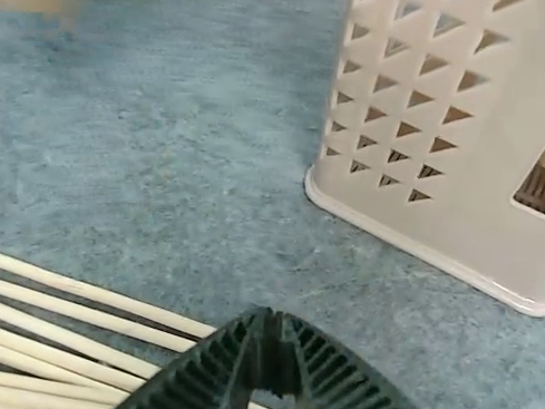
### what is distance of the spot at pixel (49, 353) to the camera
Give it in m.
0.194 m

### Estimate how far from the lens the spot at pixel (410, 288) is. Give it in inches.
9.2 in

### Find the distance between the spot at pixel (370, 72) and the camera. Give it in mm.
200 mm

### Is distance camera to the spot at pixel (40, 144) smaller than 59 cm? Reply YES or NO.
YES

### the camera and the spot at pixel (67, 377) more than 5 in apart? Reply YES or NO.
YES

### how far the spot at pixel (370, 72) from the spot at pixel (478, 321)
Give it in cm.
12.2 cm

